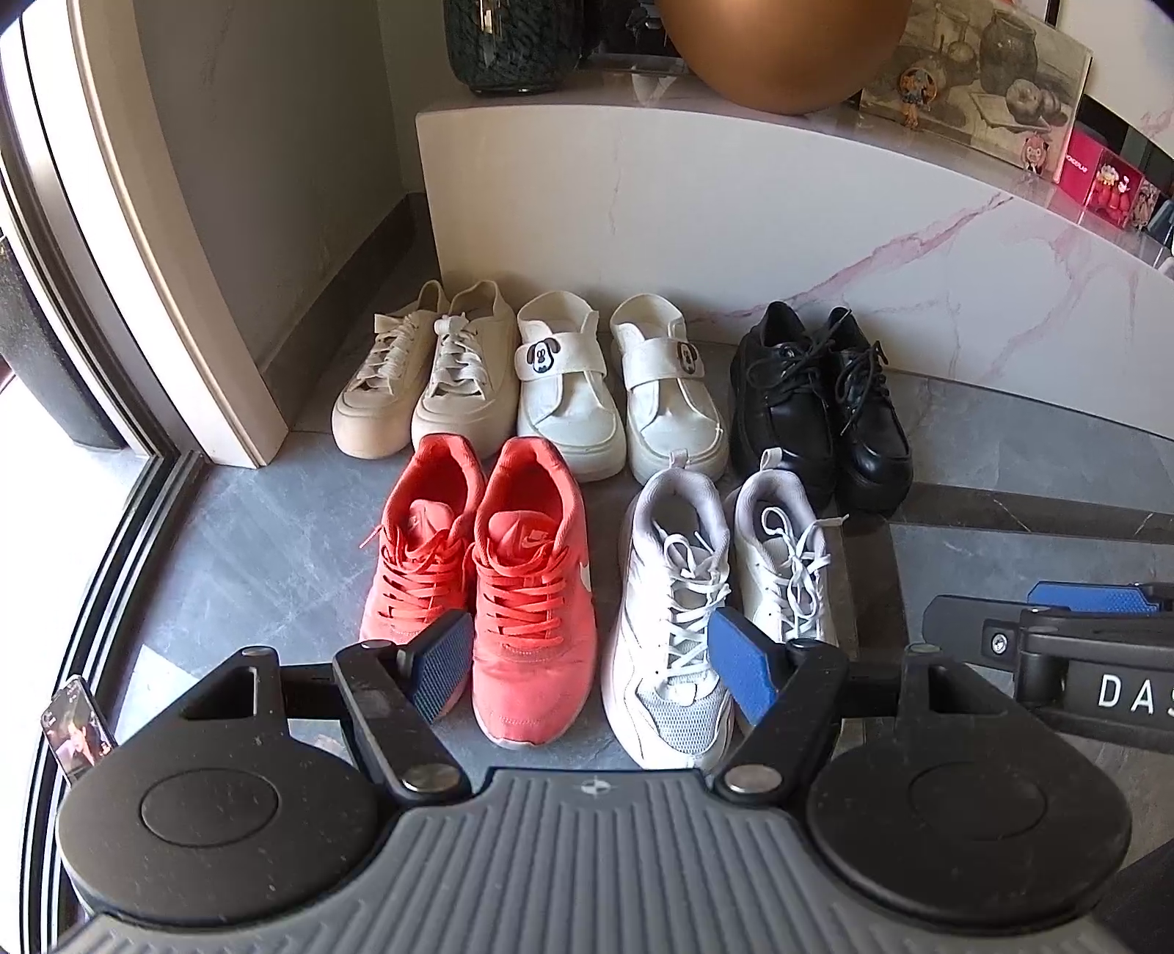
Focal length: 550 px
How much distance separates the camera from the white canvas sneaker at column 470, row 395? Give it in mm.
540 mm.
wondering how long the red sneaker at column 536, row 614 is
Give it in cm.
23.8 cm.
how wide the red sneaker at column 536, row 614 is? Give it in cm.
8.6 cm.
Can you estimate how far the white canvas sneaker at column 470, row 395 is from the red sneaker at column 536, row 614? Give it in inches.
9.8 in.
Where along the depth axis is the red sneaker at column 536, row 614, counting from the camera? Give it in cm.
39.5 cm.
